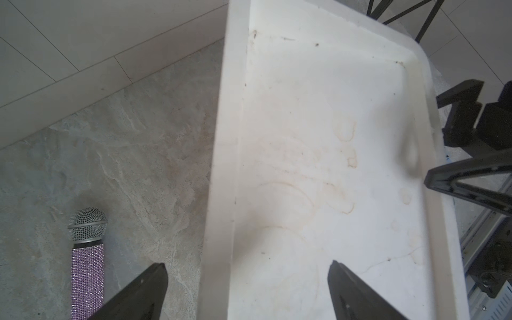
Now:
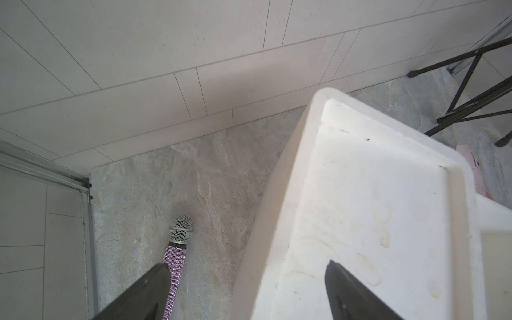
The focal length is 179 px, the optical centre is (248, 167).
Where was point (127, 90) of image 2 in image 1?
out of view
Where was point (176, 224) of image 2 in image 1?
[74, 221]
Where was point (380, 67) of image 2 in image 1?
out of view
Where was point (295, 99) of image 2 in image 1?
[203, 32]
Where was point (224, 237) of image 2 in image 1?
[152, 216]
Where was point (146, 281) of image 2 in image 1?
on the gripper
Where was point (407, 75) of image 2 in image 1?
out of view
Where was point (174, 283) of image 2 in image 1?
[96, 286]
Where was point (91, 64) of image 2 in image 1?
out of view
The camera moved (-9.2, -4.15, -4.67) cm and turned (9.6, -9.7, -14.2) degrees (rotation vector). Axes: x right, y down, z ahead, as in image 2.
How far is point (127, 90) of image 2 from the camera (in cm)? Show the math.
Match in image 1: out of view, so can't triangulate
Estimated depth ~ 30.2 cm
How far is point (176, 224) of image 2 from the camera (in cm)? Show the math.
Match in image 1: (74, 221)
Lens distortion: small
Corrected for the turn = (74, 221) rotated by (-9.6, 9.7, 14.2) degrees = (109, 207)
Shift in x = 109 - 176 = -67 px
Pixels from centre = 109 - 248 = -139 px
Depth = (focal length * move right - pixels from centre * move ahead) / shift = (179 * (-9.2) - (-139) * (-4.67)) / (-67) = (-1646.8 - 649.13) / (-67) = -2295.93 / (-67) = 34.3 cm
